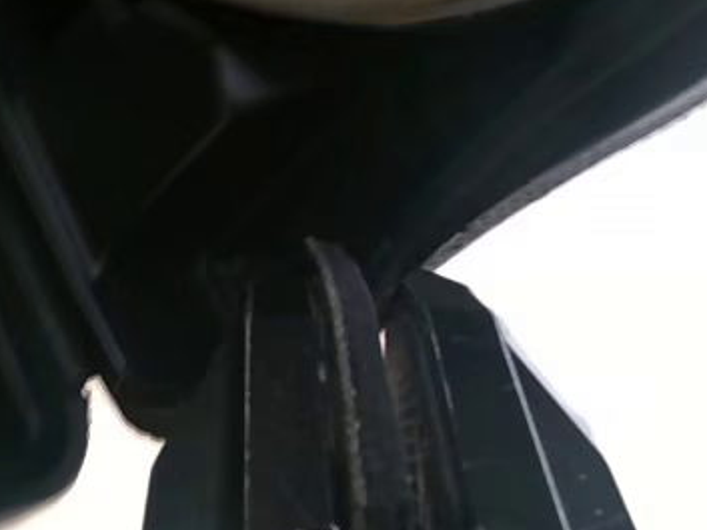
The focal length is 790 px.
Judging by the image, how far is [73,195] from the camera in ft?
0.369

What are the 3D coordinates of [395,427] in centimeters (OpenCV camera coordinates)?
(0.3, 1.3, 6.4)

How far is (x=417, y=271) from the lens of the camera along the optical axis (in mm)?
82

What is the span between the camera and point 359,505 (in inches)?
2.34

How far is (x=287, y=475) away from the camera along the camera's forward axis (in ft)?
0.197

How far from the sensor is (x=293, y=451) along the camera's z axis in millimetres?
62

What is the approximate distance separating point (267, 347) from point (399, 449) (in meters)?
0.015

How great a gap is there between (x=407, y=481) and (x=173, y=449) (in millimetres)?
19

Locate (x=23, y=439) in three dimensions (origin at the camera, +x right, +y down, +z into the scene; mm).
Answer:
(-42, 22, 95)

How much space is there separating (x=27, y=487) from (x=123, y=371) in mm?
20

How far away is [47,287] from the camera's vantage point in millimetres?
105

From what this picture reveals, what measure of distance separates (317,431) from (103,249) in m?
0.060

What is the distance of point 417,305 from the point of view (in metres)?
0.076

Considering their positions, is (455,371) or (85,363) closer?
(455,371)

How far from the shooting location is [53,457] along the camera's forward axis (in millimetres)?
98

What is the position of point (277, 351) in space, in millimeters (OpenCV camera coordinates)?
(-7, 8, 70)

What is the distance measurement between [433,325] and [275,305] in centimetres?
1.5

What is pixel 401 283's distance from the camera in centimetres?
8.1

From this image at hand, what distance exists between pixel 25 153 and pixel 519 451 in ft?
0.262

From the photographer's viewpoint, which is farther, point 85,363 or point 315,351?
point 85,363

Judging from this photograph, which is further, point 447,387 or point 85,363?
point 85,363
